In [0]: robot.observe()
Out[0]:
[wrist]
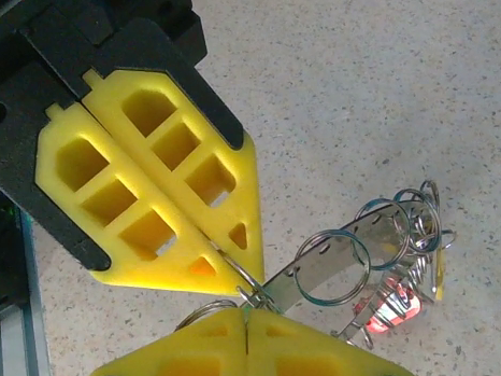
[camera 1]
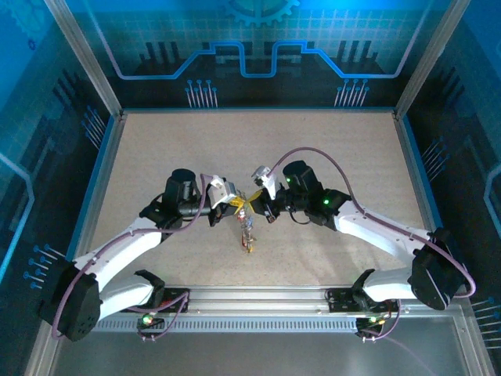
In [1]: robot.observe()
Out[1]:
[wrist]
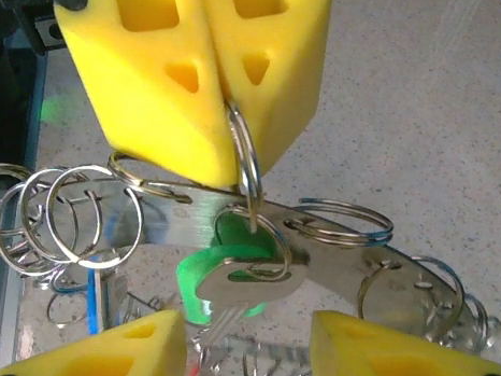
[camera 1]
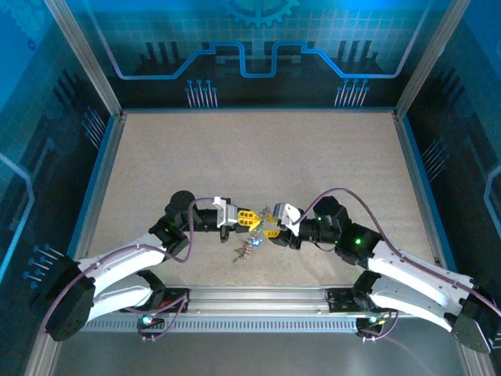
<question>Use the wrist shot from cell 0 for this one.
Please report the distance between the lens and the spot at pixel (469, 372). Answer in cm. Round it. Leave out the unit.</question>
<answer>24</answer>
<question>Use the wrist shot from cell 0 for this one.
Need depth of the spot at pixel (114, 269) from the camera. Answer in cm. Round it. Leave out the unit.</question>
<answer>10</answer>
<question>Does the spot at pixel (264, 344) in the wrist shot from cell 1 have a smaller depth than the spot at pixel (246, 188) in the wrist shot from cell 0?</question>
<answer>No.</answer>
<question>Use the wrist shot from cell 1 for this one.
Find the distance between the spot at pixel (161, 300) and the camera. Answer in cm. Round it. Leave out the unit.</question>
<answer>30</answer>
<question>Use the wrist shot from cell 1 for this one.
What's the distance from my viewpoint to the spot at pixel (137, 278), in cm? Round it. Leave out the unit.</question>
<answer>30</answer>
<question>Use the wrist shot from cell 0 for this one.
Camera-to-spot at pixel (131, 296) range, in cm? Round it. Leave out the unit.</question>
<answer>32</answer>
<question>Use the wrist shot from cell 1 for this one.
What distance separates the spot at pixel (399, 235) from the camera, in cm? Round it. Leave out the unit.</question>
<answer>35</answer>
